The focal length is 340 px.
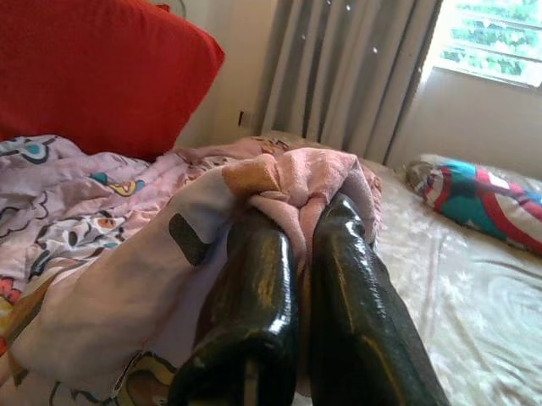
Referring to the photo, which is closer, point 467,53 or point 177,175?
point 177,175

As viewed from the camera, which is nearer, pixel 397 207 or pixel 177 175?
pixel 177 175

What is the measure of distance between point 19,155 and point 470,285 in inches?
42.04

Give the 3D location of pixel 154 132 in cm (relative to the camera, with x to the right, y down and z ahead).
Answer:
(-33.0, -19.8, 98.1)

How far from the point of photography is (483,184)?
1187 mm

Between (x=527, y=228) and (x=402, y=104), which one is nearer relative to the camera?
(x=527, y=228)

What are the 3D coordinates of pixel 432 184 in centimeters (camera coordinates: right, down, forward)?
(63.1, -6.1, 129.8)

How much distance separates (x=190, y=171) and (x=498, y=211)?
3.385ft

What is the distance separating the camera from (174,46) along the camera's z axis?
2.723 feet

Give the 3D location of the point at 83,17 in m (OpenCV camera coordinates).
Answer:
(-0.329, -0.327, 0.600)

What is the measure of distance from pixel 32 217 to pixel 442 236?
3.635 ft

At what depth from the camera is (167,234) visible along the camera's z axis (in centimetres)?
10.2

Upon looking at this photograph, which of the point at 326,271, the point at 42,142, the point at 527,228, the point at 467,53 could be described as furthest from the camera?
the point at 467,53

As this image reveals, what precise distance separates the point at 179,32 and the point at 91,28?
0.807ft

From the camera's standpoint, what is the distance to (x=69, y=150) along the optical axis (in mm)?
750

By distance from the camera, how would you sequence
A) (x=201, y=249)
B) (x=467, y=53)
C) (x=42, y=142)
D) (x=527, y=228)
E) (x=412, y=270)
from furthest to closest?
(x=467, y=53) > (x=527, y=228) > (x=412, y=270) > (x=42, y=142) > (x=201, y=249)

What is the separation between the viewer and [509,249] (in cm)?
112.9

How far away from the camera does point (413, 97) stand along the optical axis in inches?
62.08

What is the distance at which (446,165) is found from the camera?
127.8 centimetres

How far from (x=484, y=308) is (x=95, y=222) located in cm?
87.7

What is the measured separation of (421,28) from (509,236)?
935 mm

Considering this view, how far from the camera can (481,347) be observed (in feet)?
2.195

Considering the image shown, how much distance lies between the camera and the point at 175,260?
102 millimetres
